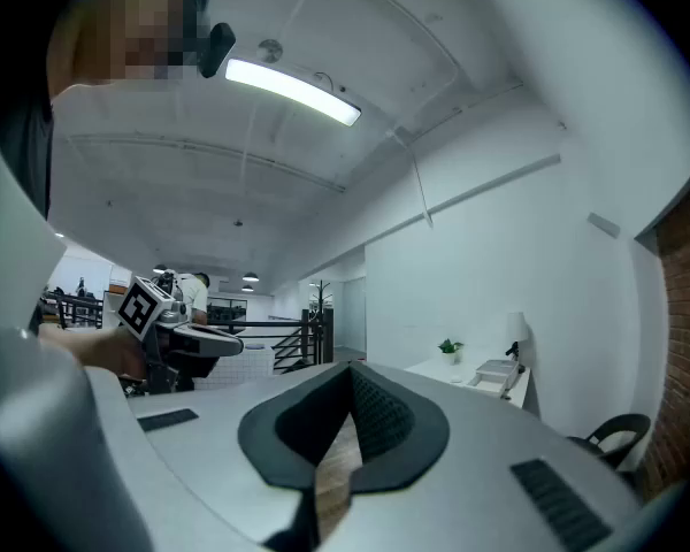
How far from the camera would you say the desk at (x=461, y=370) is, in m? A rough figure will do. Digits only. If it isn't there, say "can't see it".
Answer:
1.0
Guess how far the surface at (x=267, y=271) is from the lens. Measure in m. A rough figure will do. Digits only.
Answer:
6.0
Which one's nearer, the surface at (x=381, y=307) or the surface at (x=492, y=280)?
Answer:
surface at (x=492, y=280)
